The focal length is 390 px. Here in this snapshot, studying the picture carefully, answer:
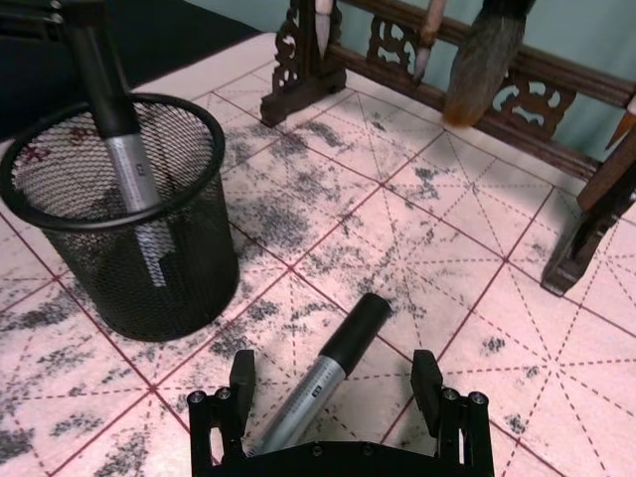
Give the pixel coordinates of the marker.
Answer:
[353,333]

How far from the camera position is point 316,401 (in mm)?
181

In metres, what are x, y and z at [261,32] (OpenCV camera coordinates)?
(-0.063, -0.242, 0.455)

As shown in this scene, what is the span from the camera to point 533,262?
254 mm

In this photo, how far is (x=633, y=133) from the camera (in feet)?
0.662

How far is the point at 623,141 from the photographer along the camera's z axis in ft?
0.684

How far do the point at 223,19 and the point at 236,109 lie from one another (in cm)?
20.0

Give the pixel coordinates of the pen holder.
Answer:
(188, 267)

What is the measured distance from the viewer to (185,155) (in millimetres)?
210

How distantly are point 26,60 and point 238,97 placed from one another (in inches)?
8.74

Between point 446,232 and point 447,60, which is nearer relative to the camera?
point 446,232

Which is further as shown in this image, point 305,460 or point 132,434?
point 132,434

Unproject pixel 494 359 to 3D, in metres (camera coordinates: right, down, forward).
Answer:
(0.097, 0.066, 0.211)

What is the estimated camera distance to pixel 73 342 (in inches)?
8.12

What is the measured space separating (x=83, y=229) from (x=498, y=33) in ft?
0.704

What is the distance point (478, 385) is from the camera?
0.202m

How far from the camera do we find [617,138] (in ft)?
0.684

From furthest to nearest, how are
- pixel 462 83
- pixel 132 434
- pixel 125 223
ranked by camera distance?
pixel 462 83, pixel 132 434, pixel 125 223

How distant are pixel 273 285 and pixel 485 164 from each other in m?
0.202
